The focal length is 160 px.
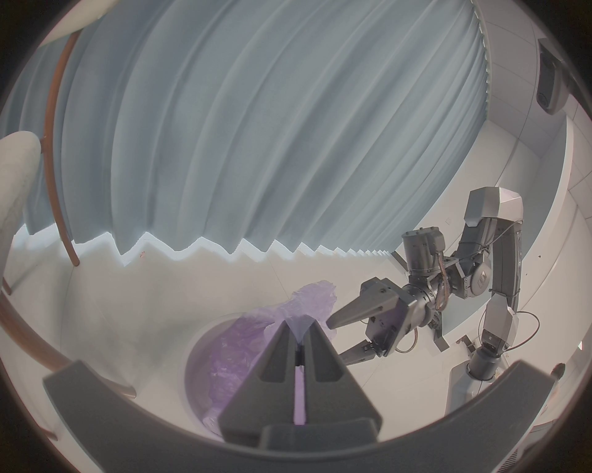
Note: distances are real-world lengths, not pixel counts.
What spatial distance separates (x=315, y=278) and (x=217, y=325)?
26.86 inches

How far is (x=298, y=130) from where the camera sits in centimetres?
51.4

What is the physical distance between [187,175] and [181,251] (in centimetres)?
31.6

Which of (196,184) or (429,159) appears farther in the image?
(429,159)

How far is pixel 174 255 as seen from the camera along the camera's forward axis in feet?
1.641

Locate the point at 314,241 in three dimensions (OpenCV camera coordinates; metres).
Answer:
(0.121, 0.036, 1.009)

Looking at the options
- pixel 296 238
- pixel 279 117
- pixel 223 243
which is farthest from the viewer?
pixel 296 238

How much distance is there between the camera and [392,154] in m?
0.736

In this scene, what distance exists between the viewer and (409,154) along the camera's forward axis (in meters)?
0.800

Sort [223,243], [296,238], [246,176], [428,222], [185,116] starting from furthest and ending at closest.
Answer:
[428,222], [296,238], [223,243], [246,176], [185,116]

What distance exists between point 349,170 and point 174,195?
0.672 metres

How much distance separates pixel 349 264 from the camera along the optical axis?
1.208 metres

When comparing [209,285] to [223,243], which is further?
[223,243]

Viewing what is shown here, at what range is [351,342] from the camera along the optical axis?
0.606 meters

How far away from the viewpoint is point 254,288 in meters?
0.607

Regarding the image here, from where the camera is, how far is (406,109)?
56.4cm

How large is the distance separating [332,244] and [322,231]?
8.40 inches

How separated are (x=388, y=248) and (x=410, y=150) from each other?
1.426m

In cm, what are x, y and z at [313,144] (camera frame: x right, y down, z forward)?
(6.4, -33.2, 52.8)

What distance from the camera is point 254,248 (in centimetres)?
77.0

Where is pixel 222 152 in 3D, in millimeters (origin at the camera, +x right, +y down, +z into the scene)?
(-223, -255, 429)

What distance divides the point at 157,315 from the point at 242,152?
0.542m
